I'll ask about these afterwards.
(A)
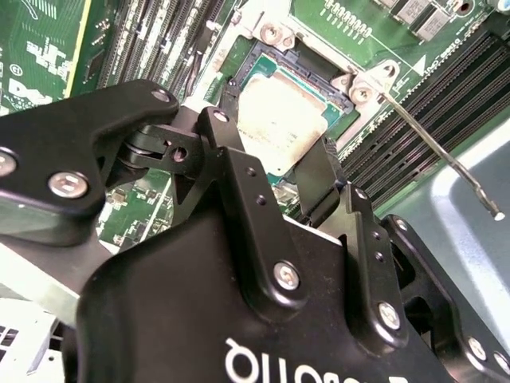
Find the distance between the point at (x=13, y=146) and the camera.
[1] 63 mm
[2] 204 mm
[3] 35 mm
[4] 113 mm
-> 1
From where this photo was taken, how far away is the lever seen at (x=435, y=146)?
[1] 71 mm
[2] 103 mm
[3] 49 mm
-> 2
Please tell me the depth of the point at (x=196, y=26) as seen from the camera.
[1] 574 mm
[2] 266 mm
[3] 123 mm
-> 3
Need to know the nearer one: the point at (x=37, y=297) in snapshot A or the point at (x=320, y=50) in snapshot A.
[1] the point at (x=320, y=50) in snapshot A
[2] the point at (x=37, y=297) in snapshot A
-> 2
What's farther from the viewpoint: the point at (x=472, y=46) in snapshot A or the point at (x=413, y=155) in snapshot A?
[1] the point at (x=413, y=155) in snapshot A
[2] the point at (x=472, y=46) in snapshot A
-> 1
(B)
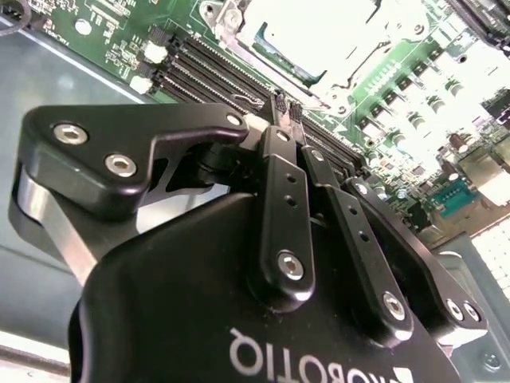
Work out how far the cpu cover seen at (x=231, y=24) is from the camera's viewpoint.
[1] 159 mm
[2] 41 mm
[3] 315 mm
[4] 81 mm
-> 1
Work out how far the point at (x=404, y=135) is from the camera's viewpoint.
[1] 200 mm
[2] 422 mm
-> 1
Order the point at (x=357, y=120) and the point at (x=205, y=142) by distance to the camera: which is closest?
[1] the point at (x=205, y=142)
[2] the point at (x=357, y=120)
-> 1
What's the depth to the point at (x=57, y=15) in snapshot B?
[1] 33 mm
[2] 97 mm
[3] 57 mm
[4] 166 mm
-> 4
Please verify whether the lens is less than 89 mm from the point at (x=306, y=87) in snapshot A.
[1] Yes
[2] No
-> 2
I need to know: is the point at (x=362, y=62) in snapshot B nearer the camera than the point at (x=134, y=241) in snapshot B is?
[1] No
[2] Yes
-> 1
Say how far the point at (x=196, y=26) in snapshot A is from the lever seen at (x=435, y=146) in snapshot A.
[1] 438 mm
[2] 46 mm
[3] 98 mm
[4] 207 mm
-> 3
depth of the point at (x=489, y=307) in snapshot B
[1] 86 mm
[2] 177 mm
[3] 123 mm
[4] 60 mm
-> 2
